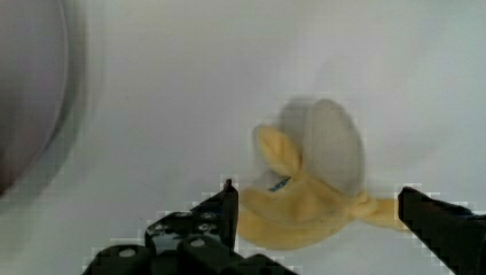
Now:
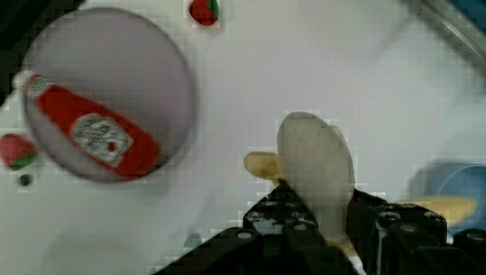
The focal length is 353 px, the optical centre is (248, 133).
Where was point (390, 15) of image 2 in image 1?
out of view
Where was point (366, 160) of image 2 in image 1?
out of view
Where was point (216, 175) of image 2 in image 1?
hidden
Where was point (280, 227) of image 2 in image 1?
on the gripper
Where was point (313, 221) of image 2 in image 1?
on the gripper
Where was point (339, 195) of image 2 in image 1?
moved
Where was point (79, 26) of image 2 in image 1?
out of view
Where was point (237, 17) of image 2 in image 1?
out of view
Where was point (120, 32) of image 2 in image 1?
out of view
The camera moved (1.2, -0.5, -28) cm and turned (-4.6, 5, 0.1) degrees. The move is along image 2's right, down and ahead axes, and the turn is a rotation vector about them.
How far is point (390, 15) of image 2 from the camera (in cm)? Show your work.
In image 1: out of view, so can't triangulate
Estimated depth ≈ 49.5 cm
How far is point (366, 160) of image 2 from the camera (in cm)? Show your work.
In image 1: out of view, so can't triangulate
Estimated depth ≈ 50.4 cm
